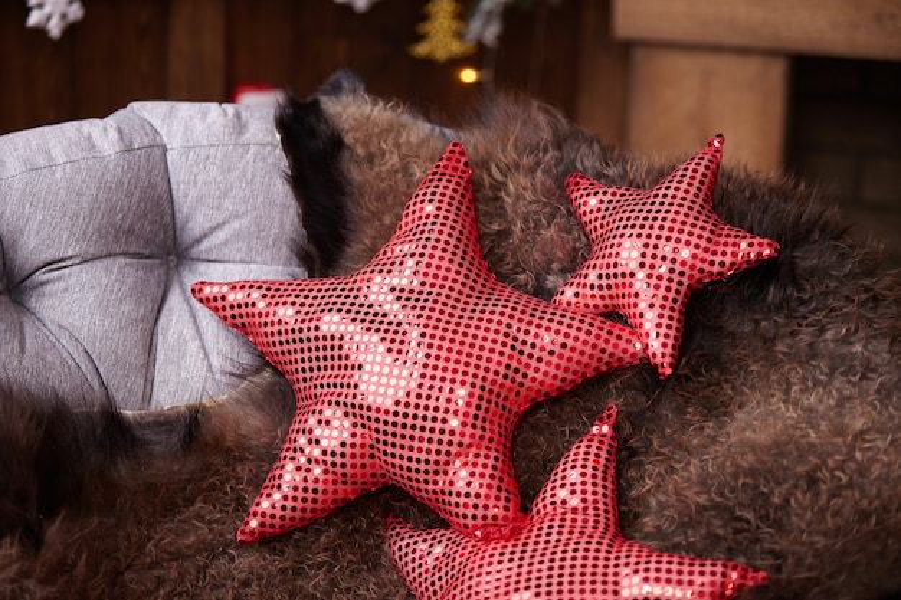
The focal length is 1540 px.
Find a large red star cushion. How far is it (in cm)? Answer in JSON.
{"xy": [413, 367], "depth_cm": 136.2}
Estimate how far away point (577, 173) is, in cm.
149.6
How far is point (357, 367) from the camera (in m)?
1.373
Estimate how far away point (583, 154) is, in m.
1.513
